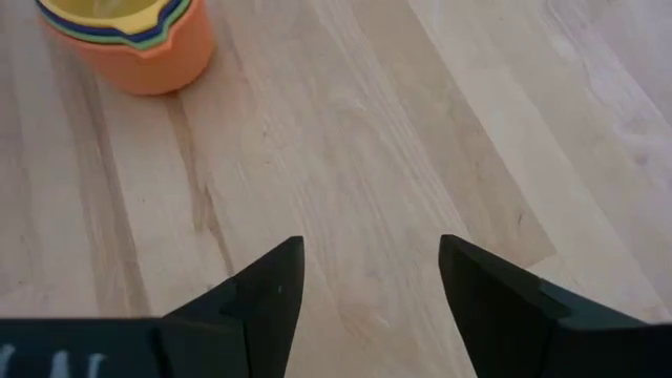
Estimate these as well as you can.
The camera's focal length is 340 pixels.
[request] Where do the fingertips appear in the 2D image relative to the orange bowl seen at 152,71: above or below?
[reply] below
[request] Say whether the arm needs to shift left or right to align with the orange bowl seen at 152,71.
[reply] left
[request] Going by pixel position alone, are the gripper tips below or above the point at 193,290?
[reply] above
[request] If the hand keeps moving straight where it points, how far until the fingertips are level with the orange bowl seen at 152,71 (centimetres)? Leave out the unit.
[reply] 10.4
